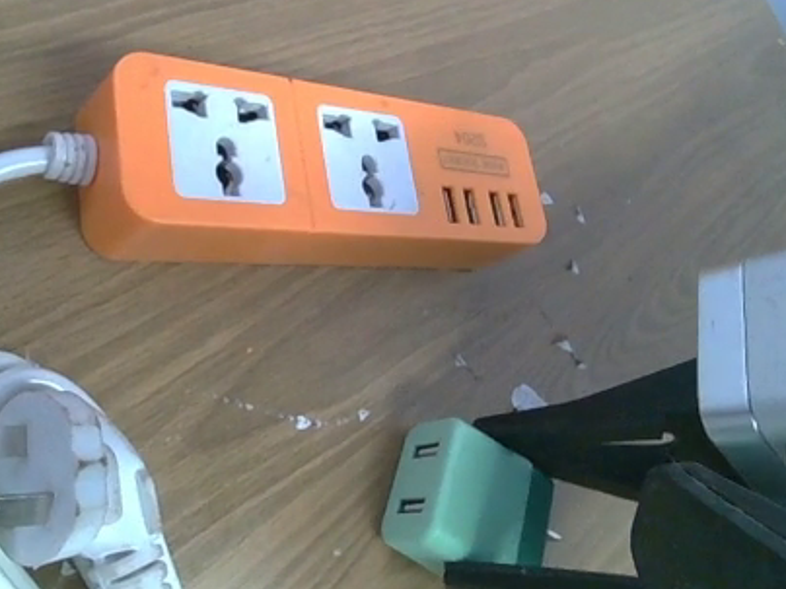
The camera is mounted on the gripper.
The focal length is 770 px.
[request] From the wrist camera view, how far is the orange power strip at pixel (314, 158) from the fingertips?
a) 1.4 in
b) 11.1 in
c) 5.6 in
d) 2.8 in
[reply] c
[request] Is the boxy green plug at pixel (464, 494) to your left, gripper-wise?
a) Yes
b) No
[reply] b
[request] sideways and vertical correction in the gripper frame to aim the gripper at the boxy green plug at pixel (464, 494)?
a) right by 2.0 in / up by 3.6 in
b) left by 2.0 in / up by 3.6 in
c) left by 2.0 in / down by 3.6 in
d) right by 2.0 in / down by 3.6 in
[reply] d
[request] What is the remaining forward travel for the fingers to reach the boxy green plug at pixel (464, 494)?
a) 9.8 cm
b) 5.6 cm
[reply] a
